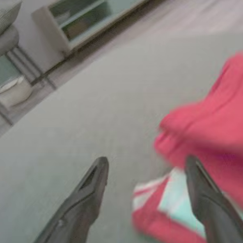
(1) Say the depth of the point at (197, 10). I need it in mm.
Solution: 1654mm
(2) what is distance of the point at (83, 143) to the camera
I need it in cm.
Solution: 26.7cm
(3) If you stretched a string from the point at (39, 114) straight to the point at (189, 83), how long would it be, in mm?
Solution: 319mm
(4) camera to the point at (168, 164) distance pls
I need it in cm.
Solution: 17.2cm
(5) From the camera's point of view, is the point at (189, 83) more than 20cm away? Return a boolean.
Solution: True
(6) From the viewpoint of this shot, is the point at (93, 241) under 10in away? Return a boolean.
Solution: True
